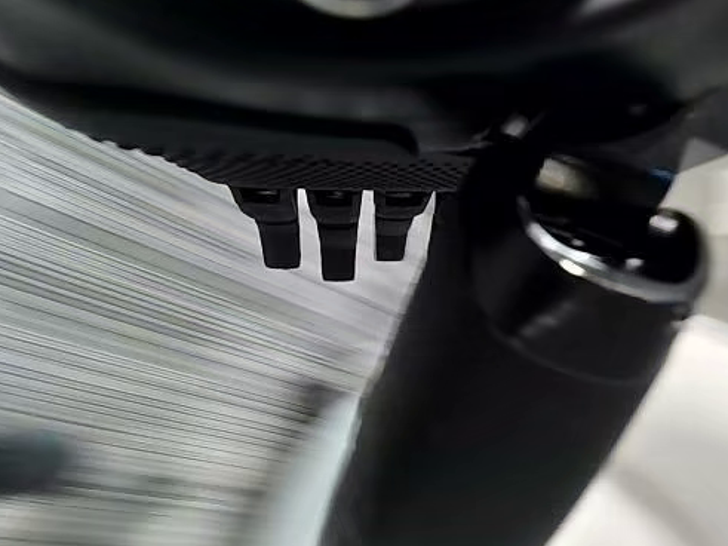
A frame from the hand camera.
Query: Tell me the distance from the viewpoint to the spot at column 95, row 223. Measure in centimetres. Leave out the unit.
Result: 50.0
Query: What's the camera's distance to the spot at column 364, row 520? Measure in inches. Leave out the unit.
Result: 3.8
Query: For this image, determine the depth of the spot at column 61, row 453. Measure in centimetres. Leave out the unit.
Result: 45.7
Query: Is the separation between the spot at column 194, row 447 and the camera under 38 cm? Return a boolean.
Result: false
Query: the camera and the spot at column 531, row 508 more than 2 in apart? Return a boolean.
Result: true
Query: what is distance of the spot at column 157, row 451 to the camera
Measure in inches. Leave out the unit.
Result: 19.7
